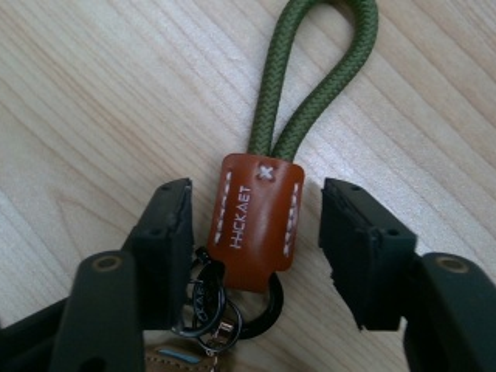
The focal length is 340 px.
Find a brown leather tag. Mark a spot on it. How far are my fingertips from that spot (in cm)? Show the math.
Where the fingertips would meet: pixel (255, 205), depth ≈ 11.2 cm
Brown leather tag: pixel (259, 186), depth ≈ 9.8 cm
Forward = object depth - fingertip depth = 9.8 - 11.2 = -1.4 cm
Right of the fingertips ≈ 0.0 cm
Down from the fingertips ≈ -0.6 cm
Total distance = √(forward² + right² + down²) = √((-1.4)² + 0.0² + (-0.6)²) = 1.5 cm
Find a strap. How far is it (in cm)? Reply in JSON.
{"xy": [341, 73], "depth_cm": 10.6}
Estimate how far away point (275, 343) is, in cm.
11.0
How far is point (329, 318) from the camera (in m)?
0.111
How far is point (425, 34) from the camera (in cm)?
11.4
